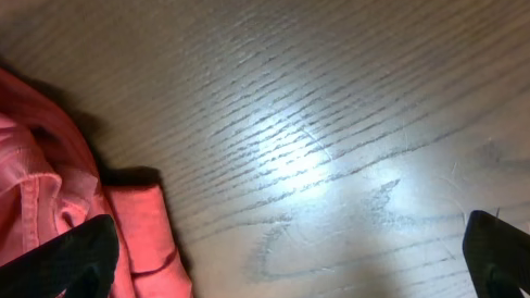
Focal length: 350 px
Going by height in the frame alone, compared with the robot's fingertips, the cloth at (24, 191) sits higher.
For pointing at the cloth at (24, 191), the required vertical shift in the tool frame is down.
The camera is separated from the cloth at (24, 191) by 185 mm.
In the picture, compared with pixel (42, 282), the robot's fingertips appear higher.
